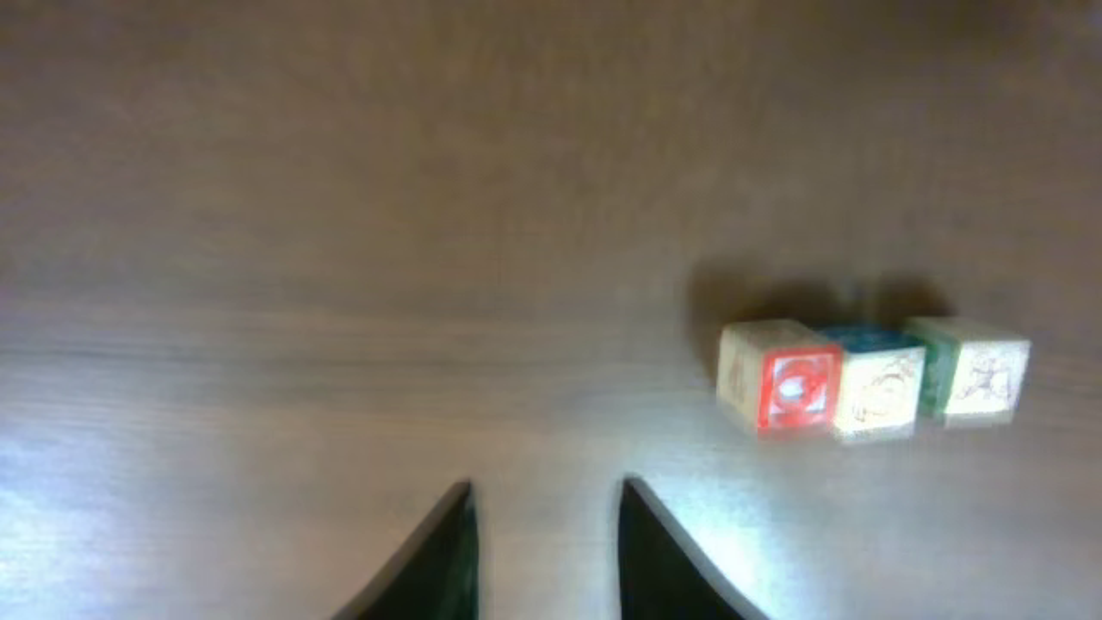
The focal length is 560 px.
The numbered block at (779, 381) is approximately 4 cm in width.
